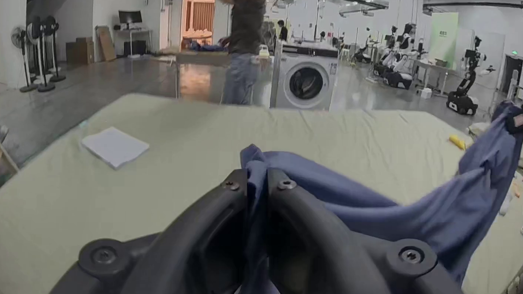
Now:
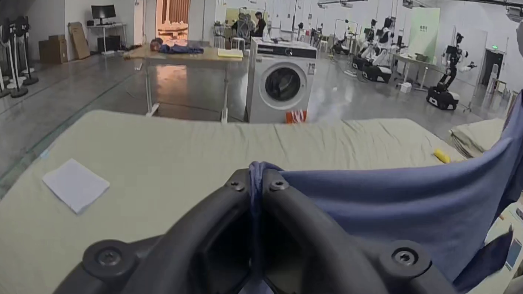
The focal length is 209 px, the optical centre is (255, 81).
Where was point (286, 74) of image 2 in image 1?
[309, 75]
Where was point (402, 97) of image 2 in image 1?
[423, 103]
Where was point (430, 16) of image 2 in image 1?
[449, 21]
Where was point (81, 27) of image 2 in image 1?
[108, 30]
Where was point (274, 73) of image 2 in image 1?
[298, 73]
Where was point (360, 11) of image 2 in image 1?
[381, 19]
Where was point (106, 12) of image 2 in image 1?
[133, 17]
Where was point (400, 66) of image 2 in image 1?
[421, 73]
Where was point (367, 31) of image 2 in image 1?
[388, 38]
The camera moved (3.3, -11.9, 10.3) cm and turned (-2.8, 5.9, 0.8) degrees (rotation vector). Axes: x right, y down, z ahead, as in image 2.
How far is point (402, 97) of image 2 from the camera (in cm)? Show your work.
Same point in image 1: (423, 103)
Lens distortion: too large to triangulate
Depth by eye ≈ 352.4 cm
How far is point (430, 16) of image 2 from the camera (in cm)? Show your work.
Same point in image 1: (449, 21)
Lens distortion: too large to triangulate
Depth by eye ≈ 394.8 cm
